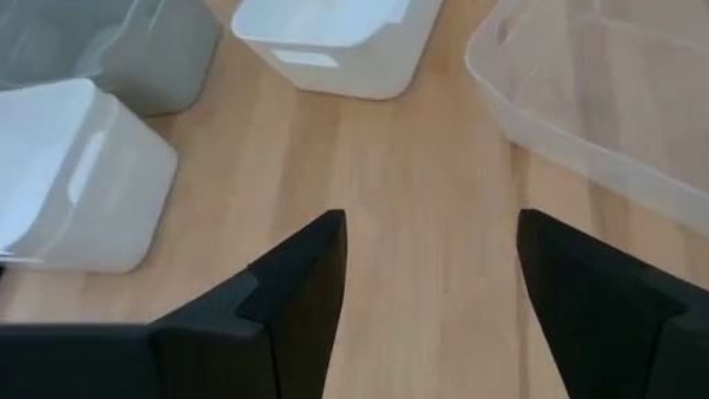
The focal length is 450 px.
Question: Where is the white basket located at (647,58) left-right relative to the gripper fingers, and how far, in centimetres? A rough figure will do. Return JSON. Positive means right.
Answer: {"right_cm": 17}

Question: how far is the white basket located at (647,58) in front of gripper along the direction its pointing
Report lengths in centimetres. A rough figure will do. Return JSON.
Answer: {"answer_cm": 23}

